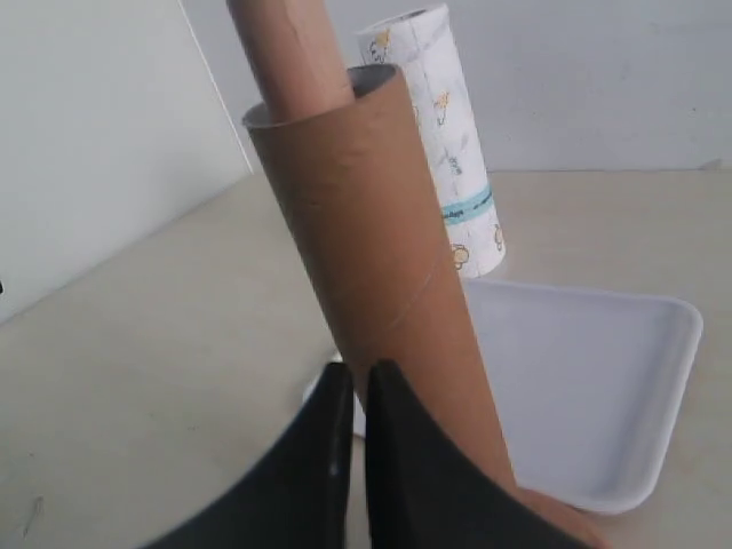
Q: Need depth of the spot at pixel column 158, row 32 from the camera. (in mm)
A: about 994 mm
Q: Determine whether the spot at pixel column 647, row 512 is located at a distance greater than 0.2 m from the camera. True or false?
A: true
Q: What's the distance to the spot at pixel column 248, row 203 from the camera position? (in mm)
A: about 1014 mm
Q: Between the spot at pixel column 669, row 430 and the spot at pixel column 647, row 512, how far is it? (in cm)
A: about 5.1 cm
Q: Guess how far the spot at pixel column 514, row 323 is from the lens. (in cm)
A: about 47.0 cm
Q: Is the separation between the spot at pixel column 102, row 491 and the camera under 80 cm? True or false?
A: true
